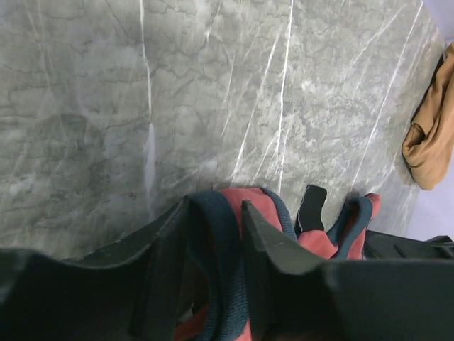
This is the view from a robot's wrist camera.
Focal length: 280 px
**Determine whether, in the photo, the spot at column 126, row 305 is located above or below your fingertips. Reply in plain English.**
In the photo, the spot at column 126, row 305 is below the fingertips.

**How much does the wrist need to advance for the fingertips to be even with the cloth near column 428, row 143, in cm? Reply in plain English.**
For the fingertips to be even with the cloth near column 428, row 143, the arm must advance 20.6 centimeters.

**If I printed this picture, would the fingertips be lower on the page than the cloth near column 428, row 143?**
Yes.

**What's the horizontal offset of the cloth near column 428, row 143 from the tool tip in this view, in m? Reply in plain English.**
The TCP must translate sideways to align with the cloth near column 428, row 143, by 0.294 meters right.

